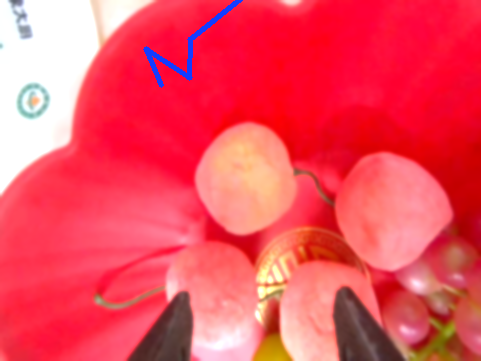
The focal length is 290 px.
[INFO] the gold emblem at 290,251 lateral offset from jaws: right: 1.5 cm
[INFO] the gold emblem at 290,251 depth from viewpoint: 14.2 cm
